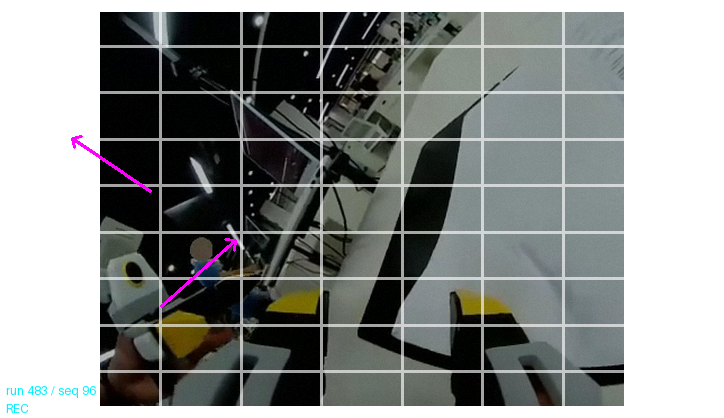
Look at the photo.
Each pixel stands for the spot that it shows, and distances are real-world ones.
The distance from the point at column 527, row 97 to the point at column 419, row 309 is 22.1cm.
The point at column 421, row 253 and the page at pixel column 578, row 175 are 16.5cm apart.
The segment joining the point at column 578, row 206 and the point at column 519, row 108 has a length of 13.9cm.
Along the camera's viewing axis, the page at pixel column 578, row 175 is 9.3cm out.
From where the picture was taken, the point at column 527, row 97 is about 16.9cm away.
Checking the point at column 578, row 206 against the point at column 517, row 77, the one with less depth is the point at column 578, row 206.
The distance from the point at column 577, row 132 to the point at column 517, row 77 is 14.6cm.
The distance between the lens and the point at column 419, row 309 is 17.9cm.
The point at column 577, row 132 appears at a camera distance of 10.1cm.
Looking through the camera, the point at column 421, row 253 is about 23.2cm away.
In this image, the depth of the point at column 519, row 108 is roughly 17.9cm.
